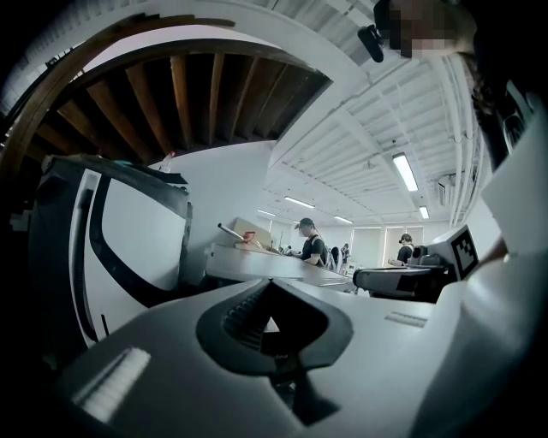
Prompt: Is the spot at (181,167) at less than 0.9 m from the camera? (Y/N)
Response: N

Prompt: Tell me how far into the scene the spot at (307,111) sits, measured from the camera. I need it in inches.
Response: roughly 48.6 in

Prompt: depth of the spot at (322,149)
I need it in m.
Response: roughly 2.143 m

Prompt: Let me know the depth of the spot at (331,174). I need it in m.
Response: roughly 2.876 m

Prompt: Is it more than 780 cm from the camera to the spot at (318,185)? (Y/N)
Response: N

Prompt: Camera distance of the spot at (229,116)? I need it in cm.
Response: roughly 116.5 cm

